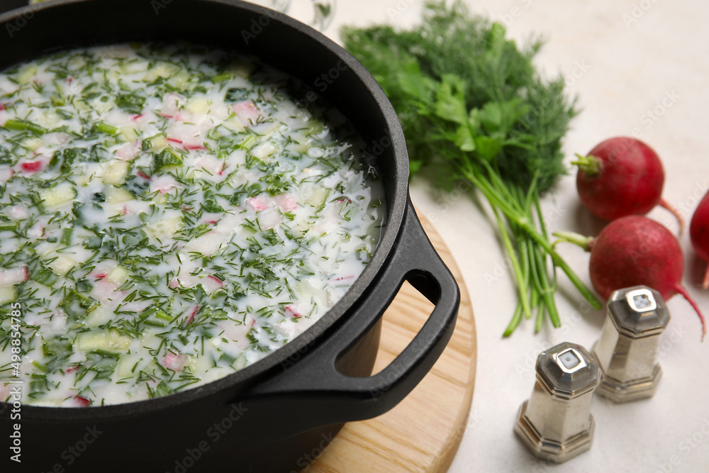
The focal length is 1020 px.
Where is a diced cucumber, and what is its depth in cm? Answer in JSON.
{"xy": [103, 341], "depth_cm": 36.4}
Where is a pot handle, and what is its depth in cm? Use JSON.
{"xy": [395, 379], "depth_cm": 32.7}
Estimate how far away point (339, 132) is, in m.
0.430
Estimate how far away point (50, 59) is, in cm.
45.8
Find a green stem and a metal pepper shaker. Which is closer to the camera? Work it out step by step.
Green stem: pixel (536, 237), depth ≈ 48.9 cm
Metal pepper shaker: pixel (560, 403), depth ≈ 41.1 cm
Depths: 41.1 < 48.9
Closer to the camera: metal pepper shaker
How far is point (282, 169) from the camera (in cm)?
41.5
